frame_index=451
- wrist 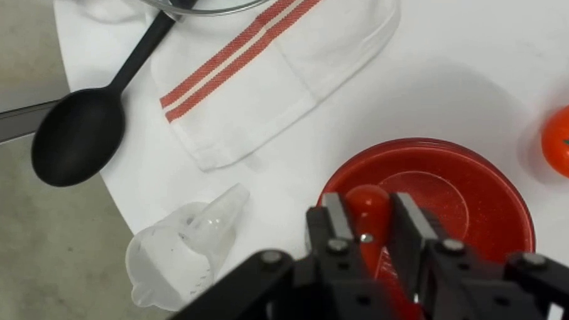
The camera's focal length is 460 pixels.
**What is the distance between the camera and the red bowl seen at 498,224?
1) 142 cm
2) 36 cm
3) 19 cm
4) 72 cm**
2) 36 cm

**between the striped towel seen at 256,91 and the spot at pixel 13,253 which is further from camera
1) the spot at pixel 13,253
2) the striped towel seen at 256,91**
1) the spot at pixel 13,253

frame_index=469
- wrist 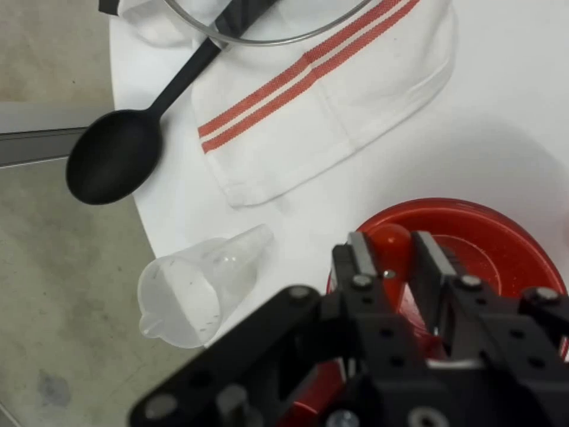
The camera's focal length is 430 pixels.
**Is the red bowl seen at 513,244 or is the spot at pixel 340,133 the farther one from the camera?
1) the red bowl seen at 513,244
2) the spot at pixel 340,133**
2) the spot at pixel 340,133

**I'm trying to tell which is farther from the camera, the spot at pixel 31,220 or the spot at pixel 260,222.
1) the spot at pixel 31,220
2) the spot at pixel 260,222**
1) the spot at pixel 31,220

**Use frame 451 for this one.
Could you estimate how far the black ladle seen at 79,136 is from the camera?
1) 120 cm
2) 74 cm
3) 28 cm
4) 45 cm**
4) 45 cm

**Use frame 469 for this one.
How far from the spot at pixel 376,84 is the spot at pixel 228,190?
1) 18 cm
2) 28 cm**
1) 18 cm

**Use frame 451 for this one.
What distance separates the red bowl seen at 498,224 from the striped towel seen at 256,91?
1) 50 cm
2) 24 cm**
2) 24 cm

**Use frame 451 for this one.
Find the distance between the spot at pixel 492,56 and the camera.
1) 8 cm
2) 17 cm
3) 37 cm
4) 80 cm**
3) 37 cm

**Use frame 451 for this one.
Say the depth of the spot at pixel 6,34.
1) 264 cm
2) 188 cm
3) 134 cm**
3) 134 cm

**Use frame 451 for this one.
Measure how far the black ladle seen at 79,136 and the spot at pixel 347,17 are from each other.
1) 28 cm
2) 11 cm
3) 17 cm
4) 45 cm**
1) 28 cm

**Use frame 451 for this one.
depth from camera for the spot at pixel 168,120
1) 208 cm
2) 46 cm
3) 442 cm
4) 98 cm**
2) 46 cm

